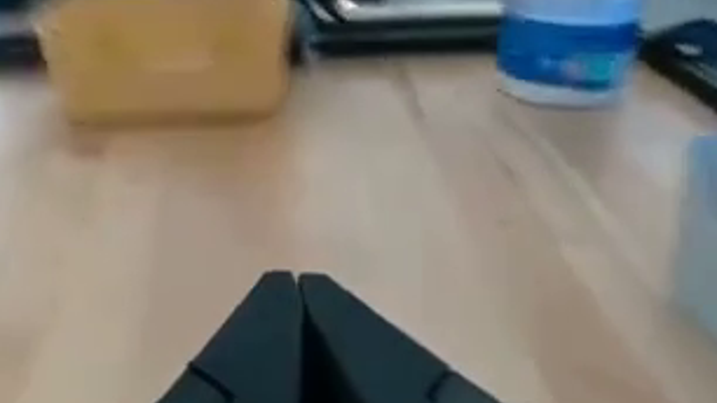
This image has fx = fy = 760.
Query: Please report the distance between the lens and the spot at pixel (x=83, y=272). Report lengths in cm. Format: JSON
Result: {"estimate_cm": 41.0}
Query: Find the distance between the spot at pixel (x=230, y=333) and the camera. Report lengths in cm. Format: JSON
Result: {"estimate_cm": 8.2}
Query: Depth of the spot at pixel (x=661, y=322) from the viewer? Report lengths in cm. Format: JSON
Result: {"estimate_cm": 40.5}
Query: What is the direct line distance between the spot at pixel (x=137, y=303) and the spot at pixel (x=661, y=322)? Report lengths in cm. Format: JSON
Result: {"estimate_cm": 26.4}
